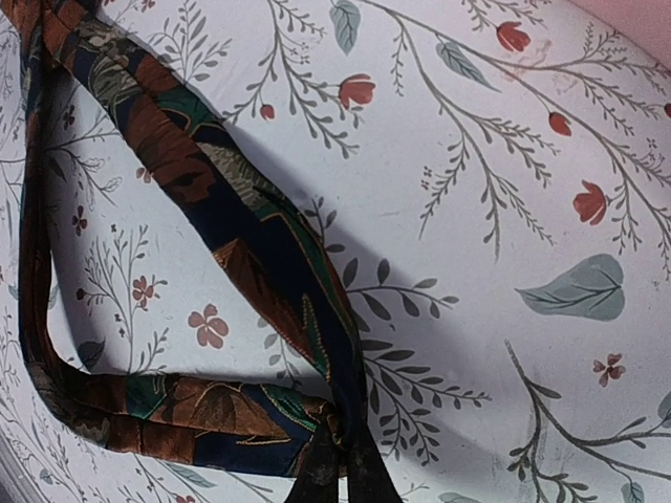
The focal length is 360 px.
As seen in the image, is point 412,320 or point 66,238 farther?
point 66,238

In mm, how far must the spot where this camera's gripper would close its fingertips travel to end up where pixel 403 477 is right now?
31

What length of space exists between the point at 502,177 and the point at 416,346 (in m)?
0.054

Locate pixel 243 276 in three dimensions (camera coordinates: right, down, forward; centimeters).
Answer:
(-2.7, 0.8, 10.1)

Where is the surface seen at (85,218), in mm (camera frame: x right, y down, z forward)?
(-121, -15, 142)

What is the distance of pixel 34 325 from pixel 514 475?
0.669 feet

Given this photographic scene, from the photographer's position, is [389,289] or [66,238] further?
[66,238]

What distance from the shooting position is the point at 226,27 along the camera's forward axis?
0.385ft

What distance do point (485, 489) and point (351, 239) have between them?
0.094 metres

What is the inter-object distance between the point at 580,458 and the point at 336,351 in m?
0.088

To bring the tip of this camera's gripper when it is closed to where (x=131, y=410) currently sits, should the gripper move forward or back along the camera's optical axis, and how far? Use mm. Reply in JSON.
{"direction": "forward", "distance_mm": 28}

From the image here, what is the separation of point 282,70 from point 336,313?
81 millimetres

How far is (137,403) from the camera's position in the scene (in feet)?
0.398

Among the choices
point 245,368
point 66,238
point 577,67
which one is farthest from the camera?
point 66,238

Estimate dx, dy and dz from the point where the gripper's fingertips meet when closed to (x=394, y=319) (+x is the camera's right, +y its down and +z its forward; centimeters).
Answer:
(1.5, -3.2, 0.7)

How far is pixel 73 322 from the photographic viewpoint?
147mm

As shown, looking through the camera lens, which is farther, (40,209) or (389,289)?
(40,209)

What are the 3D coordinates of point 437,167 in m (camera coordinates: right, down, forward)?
(0.028, -0.023, 0.096)

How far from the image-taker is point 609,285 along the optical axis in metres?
0.082

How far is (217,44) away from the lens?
0.118m

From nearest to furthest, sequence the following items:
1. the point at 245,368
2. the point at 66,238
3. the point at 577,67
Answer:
the point at 577,67 → the point at 245,368 → the point at 66,238

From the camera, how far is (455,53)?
0.307ft

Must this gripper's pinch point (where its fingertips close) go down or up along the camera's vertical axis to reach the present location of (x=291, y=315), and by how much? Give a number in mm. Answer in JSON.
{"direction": "up", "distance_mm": 34}

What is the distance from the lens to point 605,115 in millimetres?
80

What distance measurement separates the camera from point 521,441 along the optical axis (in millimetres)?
89

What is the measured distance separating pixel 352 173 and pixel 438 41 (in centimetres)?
5.1

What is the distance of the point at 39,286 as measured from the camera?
0.133 meters
